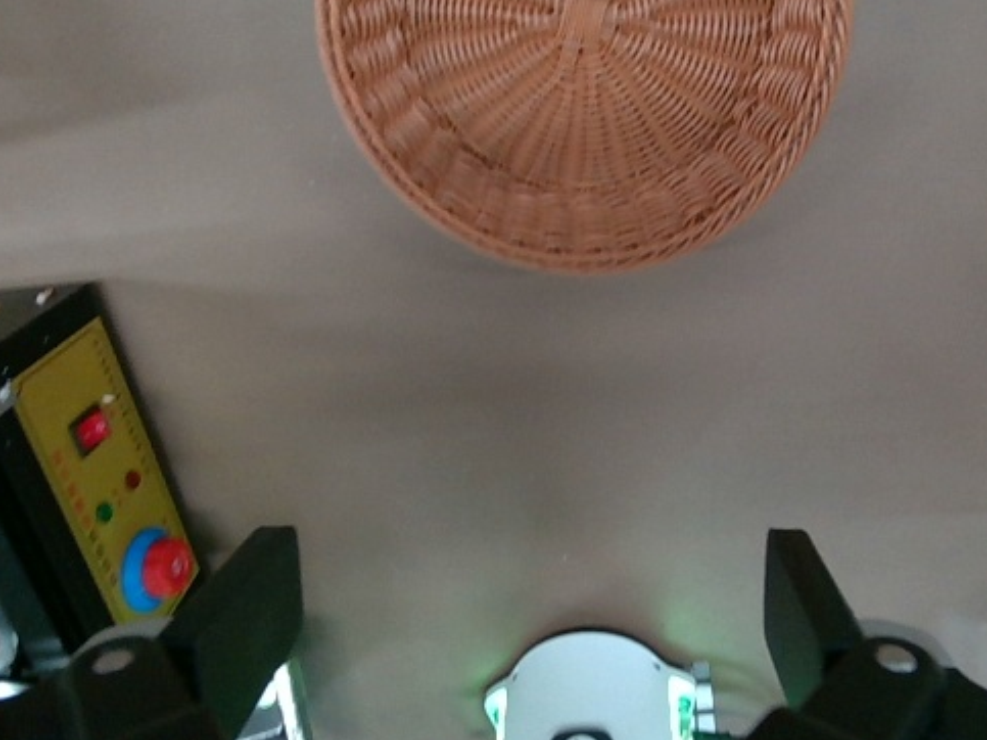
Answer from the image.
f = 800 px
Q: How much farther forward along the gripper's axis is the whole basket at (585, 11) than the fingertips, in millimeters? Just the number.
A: 337
